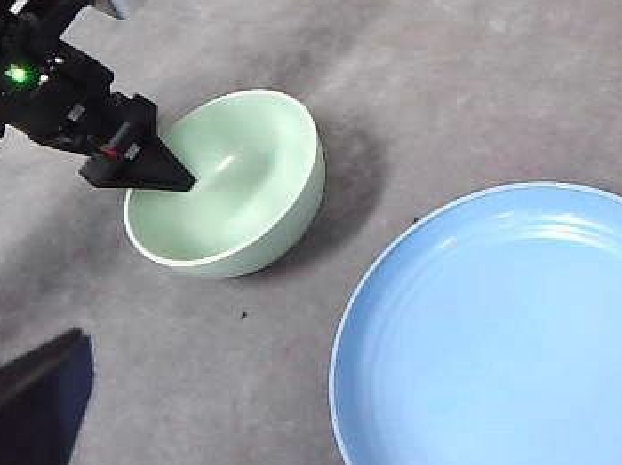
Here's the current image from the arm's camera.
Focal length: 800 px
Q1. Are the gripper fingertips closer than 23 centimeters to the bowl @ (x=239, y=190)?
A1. no

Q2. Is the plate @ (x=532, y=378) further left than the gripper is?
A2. no

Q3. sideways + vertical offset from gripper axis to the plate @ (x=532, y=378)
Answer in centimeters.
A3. Shift 7.3 centimeters to the right and 17.5 centimeters down.

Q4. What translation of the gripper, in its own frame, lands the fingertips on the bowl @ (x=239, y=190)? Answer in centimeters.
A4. The hand-frame displacement from the fingertips to the bowl @ (x=239, y=190) is 10.2 centimeters to the left, 14.9 centimeters down and 40.7 centimeters forward.

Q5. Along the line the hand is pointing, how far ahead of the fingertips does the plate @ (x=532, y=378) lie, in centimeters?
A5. Roughly 22.9 centimeters ahead of the tips.

